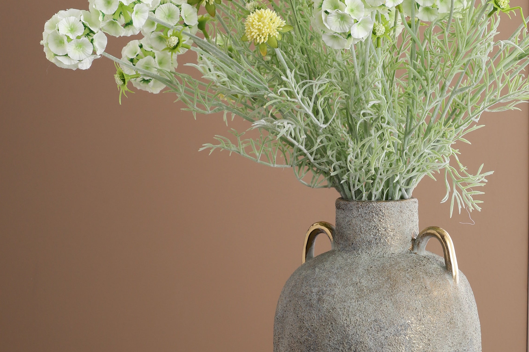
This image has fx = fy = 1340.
Could you tell me how long the vase neck is in the real world?
A) 0.15 m
B) 0.28 m
C) 0.54 m
D) 0.08 m
D
